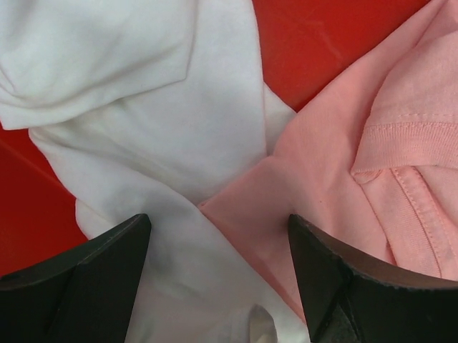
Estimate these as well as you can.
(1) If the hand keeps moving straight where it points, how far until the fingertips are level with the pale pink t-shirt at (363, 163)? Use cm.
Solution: 1.5 cm
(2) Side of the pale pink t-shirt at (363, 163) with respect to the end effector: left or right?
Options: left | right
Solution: right
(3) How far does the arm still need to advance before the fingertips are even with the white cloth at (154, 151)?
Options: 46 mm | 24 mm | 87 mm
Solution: 24 mm
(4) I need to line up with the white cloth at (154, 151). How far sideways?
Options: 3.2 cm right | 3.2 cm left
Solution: 3.2 cm left
